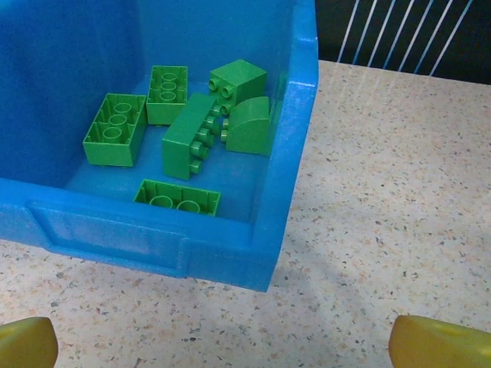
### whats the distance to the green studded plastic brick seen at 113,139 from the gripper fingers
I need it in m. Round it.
0.18 metres

